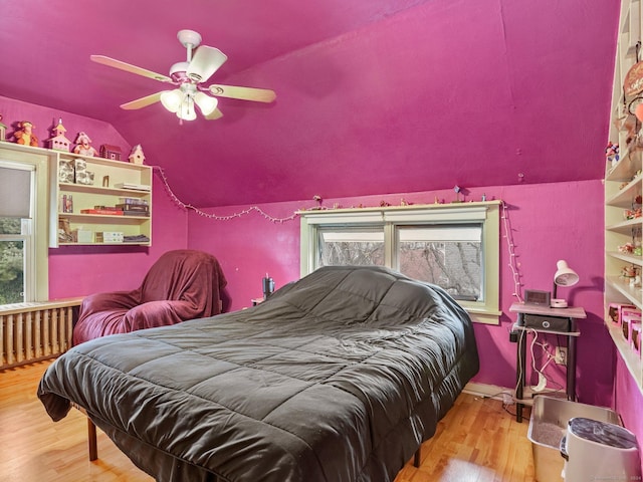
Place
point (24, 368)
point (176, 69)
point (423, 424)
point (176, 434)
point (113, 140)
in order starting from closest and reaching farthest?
point (176, 434) < point (423, 424) < point (176, 69) < point (24, 368) < point (113, 140)

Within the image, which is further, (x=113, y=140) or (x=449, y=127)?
(x=113, y=140)

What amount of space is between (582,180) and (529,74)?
3.09 ft

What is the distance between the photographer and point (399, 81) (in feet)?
8.04

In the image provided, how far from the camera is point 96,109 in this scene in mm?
3752

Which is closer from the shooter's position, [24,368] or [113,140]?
[24,368]

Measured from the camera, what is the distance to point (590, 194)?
8.52ft

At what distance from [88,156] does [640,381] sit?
4.55 metres

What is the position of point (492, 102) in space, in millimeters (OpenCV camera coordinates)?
(1084, -874, 2367)

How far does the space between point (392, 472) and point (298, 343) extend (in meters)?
0.78

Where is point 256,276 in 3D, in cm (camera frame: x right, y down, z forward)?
(-76, 42, 436)

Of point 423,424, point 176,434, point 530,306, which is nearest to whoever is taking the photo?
point 176,434

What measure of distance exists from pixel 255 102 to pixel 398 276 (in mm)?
1780

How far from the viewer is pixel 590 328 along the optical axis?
2594 millimetres

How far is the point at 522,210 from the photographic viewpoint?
2828 mm

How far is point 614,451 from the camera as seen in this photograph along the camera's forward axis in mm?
1495

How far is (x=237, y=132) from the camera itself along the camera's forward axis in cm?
338

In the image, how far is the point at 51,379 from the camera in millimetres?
1880

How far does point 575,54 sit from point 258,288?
11.5ft

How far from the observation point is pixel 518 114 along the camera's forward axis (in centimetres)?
239

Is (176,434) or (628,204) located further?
(628,204)

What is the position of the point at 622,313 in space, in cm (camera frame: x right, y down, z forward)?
(163, 40, 203)

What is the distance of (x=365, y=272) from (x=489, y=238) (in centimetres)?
101
